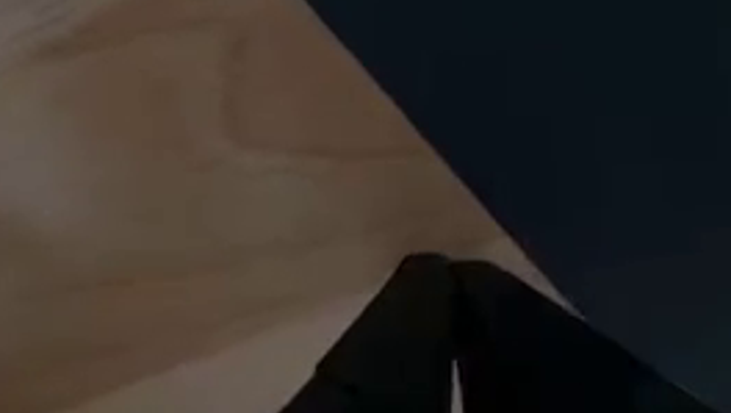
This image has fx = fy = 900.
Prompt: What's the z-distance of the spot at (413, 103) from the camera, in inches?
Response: Around 4.0 inches.

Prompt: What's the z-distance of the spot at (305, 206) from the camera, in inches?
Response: Around 4.2 inches.

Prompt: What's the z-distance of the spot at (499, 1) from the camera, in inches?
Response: Around 3.7 inches.

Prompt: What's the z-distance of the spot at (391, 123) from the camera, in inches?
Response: Around 4.0 inches.

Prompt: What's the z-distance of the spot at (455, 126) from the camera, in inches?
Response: Around 4.0 inches.

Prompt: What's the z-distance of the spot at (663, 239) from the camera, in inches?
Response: Around 4.1 inches.

